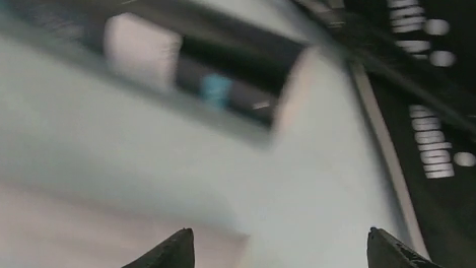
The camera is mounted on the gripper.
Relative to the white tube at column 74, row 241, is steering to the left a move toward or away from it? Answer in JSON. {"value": "toward"}
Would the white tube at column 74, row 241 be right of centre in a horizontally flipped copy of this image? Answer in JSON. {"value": "yes"}
